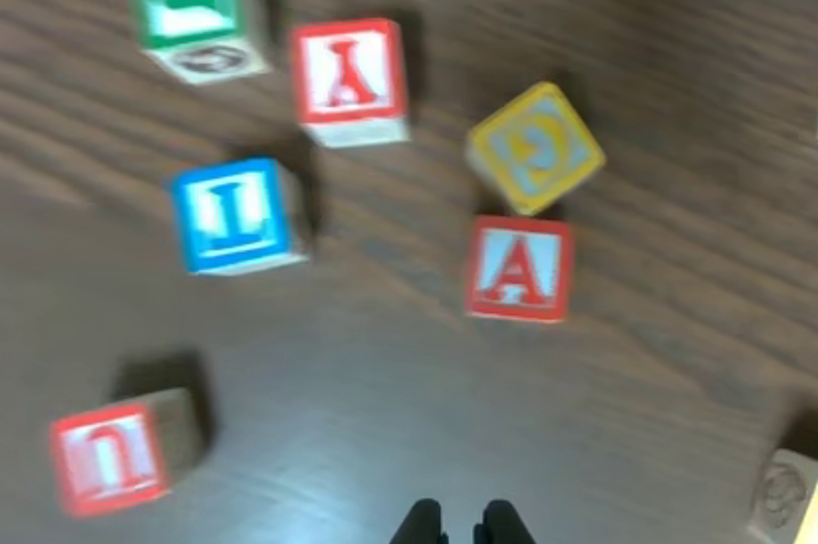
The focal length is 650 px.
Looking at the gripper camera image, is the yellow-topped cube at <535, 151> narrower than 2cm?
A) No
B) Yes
A
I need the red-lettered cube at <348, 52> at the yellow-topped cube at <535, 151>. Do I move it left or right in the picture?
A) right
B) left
A
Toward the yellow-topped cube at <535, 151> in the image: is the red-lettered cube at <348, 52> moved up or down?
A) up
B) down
B
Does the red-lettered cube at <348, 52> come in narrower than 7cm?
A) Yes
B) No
A
